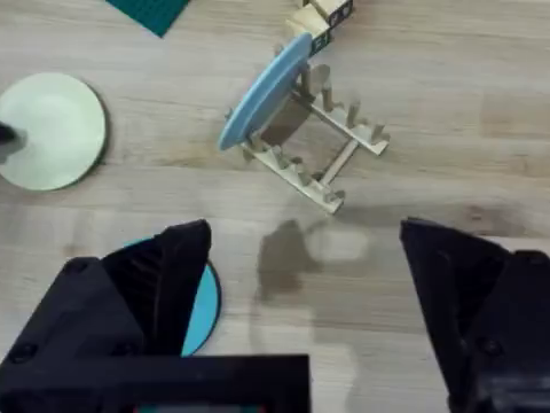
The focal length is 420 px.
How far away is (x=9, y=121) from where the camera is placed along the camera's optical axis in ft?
1.40

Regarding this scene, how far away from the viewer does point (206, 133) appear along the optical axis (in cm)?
40.3

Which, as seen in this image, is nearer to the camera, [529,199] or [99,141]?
[529,199]

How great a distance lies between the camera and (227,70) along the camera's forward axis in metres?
0.41

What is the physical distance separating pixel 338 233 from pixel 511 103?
202 mm

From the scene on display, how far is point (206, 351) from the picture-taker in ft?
1.26

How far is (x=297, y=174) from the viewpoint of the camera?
37.1 cm

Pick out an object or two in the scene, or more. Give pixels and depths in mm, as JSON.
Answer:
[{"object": "pale blue plate", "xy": [265, 88], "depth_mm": 285}, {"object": "bright blue plate", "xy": [203, 309], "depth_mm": 378}, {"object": "pale cream-yellow plate", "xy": [49, 130], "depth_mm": 419}, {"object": "dish rack", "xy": [321, 145], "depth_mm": 390}]

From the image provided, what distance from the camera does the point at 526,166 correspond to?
0.37 metres

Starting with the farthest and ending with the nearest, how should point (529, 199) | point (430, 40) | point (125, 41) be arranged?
point (125, 41)
point (430, 40)
point (529, 199)

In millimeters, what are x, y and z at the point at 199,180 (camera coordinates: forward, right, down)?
(399, -70, -24)

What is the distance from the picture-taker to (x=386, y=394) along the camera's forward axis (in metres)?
0.36

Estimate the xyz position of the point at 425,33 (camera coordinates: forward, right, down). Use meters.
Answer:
(0.391, 0.144, -0.166)

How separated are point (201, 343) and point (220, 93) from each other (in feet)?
0.76

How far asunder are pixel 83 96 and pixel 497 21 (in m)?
0.41

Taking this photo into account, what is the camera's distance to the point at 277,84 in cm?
29.4

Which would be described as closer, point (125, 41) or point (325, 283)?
point (325, 283)

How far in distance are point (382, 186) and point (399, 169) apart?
2.3 cm
